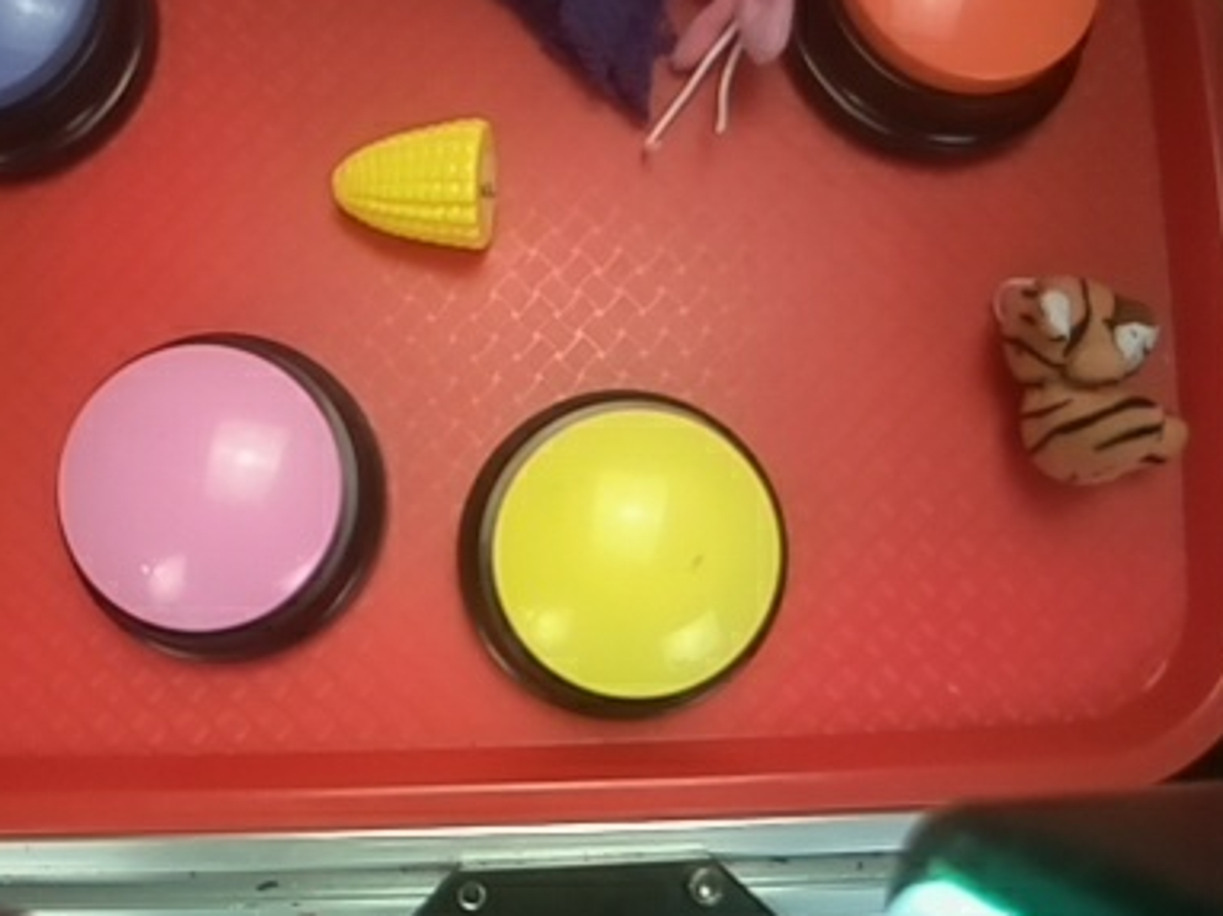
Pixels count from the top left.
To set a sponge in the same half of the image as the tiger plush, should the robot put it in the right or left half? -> right
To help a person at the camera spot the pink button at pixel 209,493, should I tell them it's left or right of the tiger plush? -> left
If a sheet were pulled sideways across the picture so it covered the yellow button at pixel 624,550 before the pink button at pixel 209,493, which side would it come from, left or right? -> right
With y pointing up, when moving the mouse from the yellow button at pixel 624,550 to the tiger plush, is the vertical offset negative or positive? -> positive
